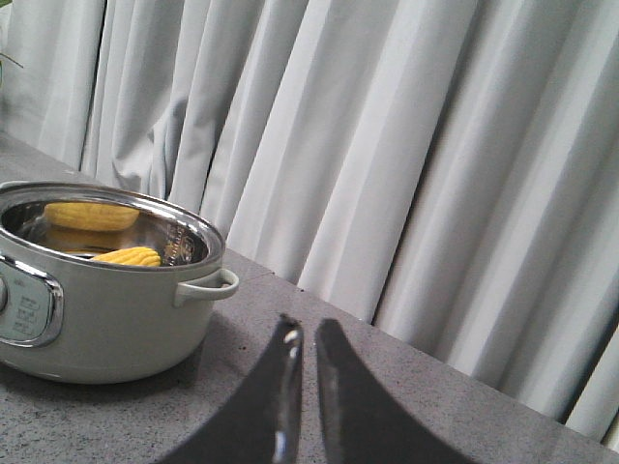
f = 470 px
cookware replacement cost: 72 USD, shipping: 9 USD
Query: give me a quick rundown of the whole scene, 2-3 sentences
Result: A grey pot with a shiny metal rim sits at the left on a speckled dark grey surface, with yellow corn pieces inside it. Pale, pleated curtains hang behind. A blurry dark shape is visible at the bottom of the frame.
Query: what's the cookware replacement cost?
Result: 72 USD
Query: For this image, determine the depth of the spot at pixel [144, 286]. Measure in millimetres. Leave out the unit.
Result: 422
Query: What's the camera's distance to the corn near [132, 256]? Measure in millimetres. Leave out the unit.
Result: 545
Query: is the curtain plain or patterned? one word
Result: Plain
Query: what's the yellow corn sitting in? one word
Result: Pot
